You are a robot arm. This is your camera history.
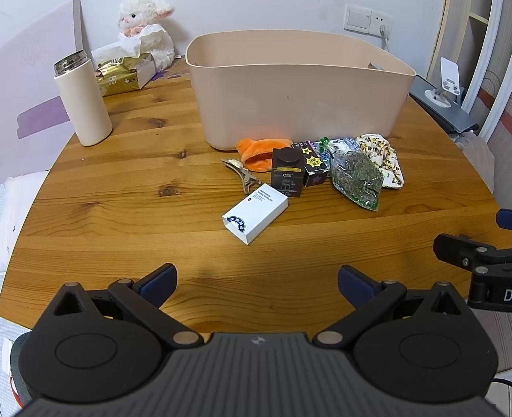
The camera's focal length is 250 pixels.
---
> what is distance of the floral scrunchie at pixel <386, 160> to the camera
271mm.
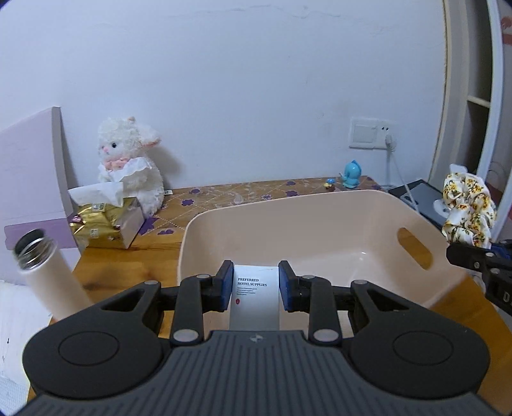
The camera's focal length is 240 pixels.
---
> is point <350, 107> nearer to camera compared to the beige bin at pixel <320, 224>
No.
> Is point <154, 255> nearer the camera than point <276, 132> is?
Yes.
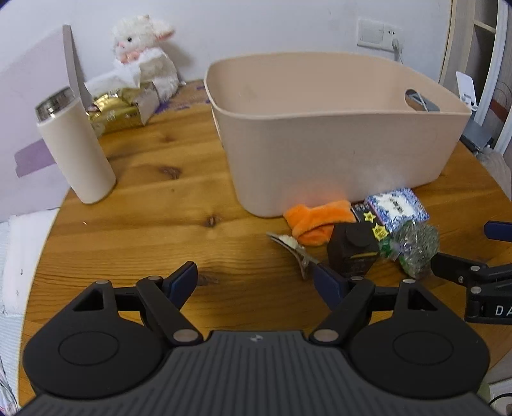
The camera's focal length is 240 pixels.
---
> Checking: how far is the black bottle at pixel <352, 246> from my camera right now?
168mm.
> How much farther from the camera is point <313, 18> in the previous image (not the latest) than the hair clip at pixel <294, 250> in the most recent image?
233mm.
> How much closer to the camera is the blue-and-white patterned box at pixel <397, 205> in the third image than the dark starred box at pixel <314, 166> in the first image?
40mm.
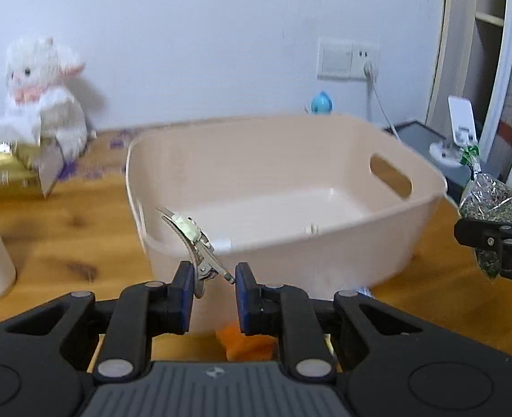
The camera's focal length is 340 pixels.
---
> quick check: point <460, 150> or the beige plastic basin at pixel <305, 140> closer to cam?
The beige plastic basin at pixel <305, 140>.
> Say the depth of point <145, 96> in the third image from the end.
481mm.
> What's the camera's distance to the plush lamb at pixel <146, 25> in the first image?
438mm.
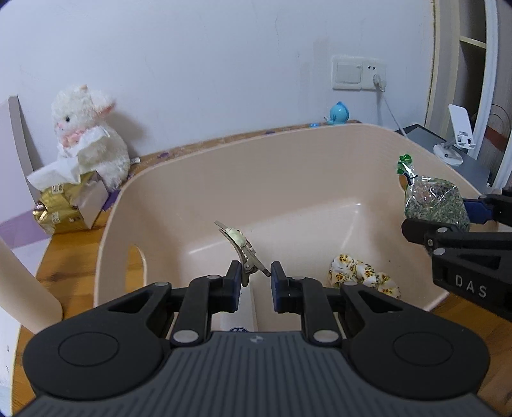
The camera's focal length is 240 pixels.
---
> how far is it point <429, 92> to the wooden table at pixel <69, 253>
1041mm.
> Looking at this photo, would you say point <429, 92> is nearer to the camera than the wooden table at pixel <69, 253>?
No.
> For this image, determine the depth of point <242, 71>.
462mm.
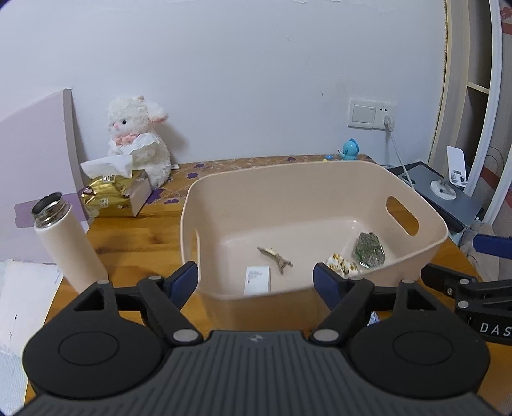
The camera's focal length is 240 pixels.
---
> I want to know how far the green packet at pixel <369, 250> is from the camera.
325mm.
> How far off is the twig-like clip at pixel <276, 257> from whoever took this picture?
343mm.
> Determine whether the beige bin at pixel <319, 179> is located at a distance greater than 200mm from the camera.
Yes.
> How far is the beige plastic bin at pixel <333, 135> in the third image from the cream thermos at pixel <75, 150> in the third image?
276mm.
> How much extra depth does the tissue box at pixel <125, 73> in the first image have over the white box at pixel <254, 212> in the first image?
201mm.
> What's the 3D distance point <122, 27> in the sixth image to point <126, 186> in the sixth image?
419mm.
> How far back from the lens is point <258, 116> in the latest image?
602mm.
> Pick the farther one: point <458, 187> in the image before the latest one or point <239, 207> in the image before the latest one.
Point <239, 207> in the image before the latest one.
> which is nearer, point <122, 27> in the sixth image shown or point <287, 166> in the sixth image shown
Point <287, 166> in the sixth image shown.
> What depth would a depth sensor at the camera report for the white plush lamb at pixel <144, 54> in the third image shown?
391mm.
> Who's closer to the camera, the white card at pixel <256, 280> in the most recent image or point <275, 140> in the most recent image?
The white card at pixel <256, 280> in the most recent image.
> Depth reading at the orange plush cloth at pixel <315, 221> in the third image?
204mm.
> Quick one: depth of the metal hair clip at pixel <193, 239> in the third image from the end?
159mm.
